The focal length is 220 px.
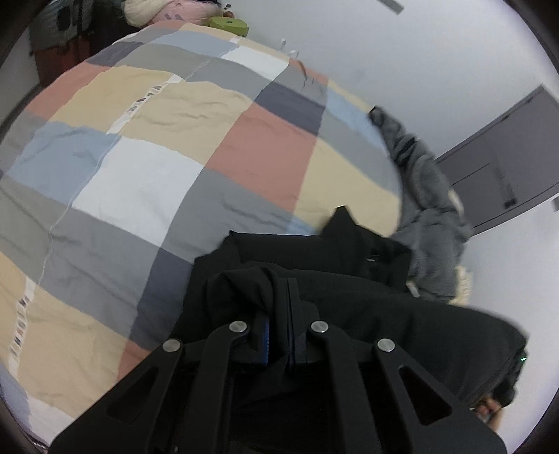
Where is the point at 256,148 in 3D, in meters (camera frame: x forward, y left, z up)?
(0.399, 0.040, 0.161)

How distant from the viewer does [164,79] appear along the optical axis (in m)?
0.354

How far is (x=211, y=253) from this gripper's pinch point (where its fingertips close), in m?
0.162

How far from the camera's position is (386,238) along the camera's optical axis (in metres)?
0.408

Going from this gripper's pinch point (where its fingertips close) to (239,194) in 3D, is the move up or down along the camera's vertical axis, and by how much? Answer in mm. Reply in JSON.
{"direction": "up", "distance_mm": 94}

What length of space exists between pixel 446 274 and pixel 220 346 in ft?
2.039

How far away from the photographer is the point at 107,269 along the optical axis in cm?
21.7

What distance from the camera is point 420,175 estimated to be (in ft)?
1.818

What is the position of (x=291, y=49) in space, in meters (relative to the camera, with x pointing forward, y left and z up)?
(1.196, -0.109, 1.369)

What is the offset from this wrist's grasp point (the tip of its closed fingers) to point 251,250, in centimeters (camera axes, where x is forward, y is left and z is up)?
(15.5, 3.4, 0.7)

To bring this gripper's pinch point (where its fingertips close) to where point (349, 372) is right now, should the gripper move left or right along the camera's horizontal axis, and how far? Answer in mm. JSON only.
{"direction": "right", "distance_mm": 22}

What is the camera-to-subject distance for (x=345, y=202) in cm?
45.7

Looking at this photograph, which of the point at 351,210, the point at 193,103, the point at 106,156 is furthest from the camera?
the point at 351,210

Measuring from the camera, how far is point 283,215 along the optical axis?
1.225 feet

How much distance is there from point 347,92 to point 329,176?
503 mm

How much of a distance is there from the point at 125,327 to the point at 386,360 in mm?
297

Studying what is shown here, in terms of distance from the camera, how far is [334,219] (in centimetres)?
36.1

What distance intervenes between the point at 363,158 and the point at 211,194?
1.469 ft

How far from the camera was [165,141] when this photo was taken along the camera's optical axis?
0.316m

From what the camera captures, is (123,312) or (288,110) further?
(288,110)

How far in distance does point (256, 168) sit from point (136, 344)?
1.151ft

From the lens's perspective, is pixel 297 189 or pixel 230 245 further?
pixel 297 189

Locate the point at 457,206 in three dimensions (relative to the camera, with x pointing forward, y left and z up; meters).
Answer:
(0.588, -0.670, 0.087)

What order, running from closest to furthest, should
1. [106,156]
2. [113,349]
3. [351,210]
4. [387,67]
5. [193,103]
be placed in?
[113,349]
[106,156]
[193,103]
[351,210]
[387,67]

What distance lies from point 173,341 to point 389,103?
1964 mm

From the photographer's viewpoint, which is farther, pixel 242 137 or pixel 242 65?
pixel 242 65

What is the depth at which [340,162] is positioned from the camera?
501 millimetres
